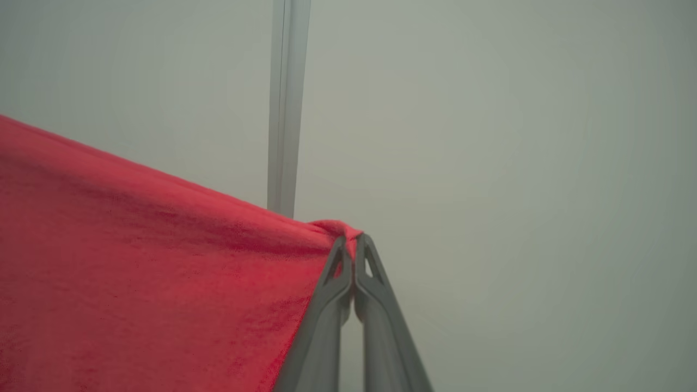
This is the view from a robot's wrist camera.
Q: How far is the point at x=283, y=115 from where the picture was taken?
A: Approximately 0.454 meters.
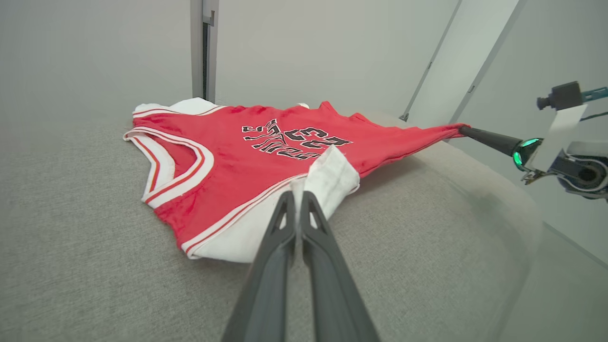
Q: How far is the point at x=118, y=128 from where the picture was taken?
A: Approximately 0.308 meters.
